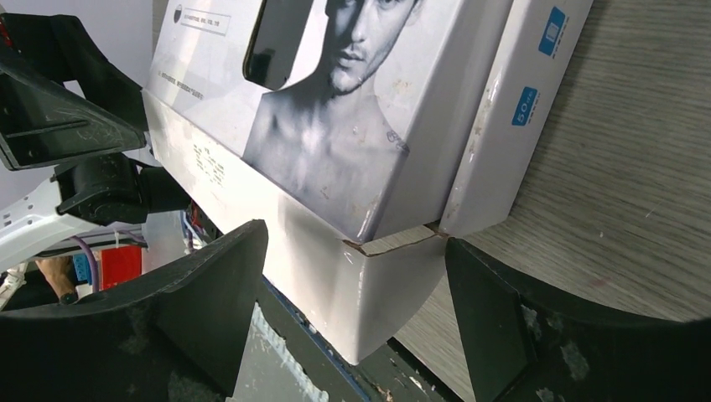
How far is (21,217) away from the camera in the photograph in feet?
1.334

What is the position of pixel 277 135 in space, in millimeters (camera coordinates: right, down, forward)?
(-35, -29, 158)

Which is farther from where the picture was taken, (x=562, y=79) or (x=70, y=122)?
(x=70, y=122)

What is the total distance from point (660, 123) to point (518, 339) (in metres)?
0.123

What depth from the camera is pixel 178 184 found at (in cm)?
48.8

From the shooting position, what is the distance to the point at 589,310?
0.073m

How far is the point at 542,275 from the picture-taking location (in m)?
0.185

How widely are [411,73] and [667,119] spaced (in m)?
0.109

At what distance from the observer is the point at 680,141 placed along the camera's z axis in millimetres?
141

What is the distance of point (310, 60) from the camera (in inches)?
5.92

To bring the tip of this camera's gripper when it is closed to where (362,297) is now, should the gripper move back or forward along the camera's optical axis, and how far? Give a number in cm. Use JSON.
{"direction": "back", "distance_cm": 1.9}

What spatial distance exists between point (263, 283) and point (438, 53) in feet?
1.143

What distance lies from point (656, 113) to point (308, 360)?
12.90 inches

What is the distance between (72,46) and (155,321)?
32.6 cm

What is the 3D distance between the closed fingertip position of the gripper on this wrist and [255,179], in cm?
5.5

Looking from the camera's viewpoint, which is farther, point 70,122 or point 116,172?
point 116,172

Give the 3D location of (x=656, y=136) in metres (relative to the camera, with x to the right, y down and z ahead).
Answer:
(0.121, -0.027, 0.146)

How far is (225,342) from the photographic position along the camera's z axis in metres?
0.109

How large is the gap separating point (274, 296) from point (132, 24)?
563 mm

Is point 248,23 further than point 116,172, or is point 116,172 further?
point 116,172

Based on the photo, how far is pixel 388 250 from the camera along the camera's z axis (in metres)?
0.130

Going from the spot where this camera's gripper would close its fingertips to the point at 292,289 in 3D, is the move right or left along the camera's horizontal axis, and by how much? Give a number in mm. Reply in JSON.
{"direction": "left", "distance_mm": 26}

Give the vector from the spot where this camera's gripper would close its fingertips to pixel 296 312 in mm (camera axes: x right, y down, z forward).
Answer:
(-59, 95, 216)

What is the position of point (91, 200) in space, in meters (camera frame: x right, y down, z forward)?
(-0.303, -0.002, 0.410)

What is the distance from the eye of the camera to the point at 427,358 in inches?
9.71

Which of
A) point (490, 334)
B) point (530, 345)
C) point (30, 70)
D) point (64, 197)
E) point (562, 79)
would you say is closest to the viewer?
point (530, 345)

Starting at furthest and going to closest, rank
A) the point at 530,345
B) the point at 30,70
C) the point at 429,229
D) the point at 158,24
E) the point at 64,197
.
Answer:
the point at 158,24, the point at 64,197, the point at 30,70, the point at 429,229, the point at 530,345
